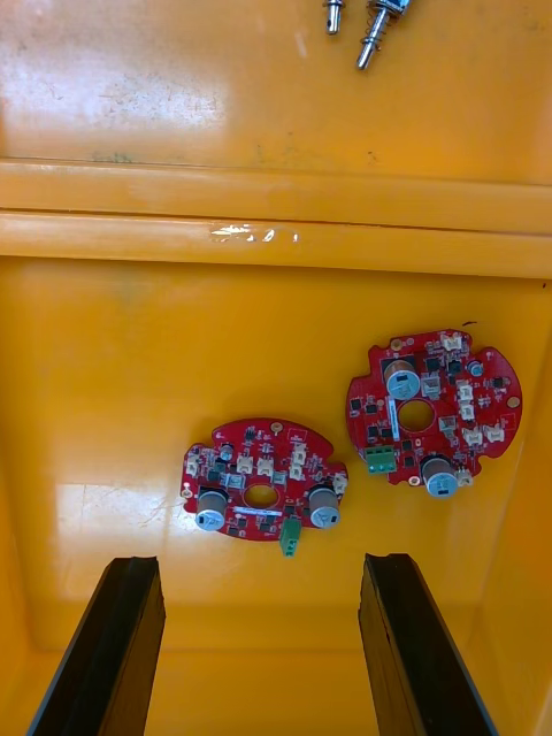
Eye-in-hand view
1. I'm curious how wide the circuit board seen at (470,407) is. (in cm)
8.6 centimeters
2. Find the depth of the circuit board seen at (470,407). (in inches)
9.1 inches
